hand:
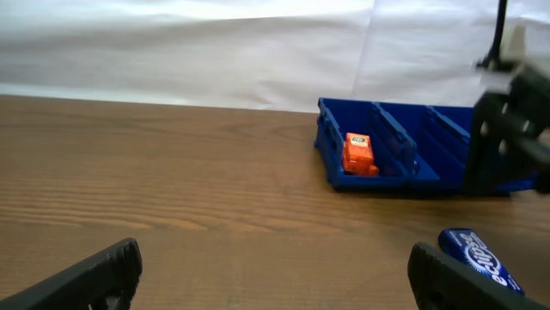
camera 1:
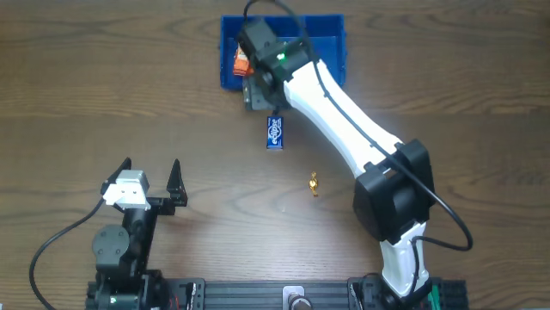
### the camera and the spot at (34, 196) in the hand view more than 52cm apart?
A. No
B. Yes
A

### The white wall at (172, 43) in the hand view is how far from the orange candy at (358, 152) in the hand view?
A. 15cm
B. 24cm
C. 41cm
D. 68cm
C

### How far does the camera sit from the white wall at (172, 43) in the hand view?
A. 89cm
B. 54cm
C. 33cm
B

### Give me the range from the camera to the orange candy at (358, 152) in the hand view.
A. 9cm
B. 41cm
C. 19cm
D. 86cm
B

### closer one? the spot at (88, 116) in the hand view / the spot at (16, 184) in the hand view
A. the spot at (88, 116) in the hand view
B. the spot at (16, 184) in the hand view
B

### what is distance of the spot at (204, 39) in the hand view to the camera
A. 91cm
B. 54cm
B

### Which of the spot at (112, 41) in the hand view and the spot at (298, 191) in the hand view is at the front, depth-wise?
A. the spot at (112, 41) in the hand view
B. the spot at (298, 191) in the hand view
B

